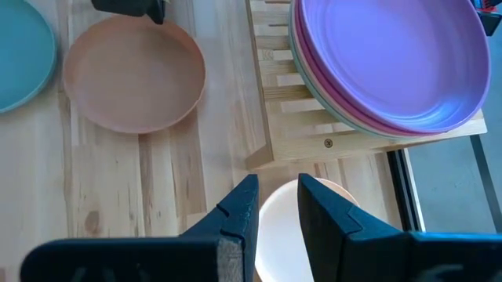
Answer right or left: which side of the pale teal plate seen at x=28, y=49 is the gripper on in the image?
Right.
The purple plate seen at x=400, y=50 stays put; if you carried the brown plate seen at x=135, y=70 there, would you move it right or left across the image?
Right.
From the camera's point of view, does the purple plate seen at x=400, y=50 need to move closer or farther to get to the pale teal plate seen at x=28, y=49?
Farther.
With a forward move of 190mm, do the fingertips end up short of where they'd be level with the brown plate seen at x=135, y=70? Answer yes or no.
Yes.
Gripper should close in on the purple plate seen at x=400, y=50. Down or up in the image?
Up.
